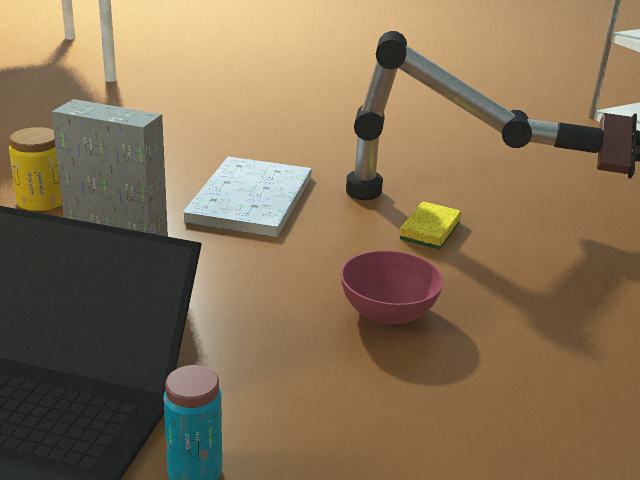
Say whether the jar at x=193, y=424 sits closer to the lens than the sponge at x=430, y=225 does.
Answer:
yes
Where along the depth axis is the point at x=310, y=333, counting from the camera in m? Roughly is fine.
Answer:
1.2
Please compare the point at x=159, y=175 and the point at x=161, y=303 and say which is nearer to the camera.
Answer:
point at x=161, y=303
